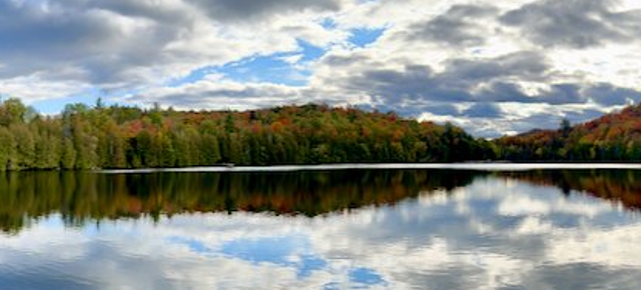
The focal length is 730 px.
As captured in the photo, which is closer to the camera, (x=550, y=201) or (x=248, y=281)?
(x=248, y=281)

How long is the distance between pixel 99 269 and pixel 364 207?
106 ft

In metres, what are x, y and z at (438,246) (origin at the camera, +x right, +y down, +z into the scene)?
(6.01, 5.18, 37.45)

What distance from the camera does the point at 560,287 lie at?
26.7 metres

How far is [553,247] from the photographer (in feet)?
122

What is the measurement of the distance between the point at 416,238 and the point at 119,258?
1624 centimetres

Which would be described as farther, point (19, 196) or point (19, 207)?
point (19, 196)

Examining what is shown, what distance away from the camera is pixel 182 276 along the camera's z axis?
29.0m

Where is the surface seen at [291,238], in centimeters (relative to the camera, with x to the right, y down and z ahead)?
(-160, 522, 4065)

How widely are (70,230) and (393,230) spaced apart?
19853 mm

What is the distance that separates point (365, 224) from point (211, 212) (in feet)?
48.1

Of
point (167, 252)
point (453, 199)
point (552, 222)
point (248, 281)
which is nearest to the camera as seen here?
point (248, 281)

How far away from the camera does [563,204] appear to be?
6488 cm

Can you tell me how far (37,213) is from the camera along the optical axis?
55.2 m

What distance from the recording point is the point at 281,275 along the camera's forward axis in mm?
29362

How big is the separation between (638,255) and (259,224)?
22928mm

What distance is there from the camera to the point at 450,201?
220ft

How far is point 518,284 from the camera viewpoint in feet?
89.2

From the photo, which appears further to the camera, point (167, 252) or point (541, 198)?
point (541, 198)

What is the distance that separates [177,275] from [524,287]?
13.5 meters

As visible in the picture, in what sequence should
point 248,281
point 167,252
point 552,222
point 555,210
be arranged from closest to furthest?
point 248,281, point 167,252, point 552,222, point 555,210

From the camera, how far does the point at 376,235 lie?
41993 millimetres

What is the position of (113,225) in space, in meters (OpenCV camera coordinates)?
(-13.60, 5.32, 47.50)
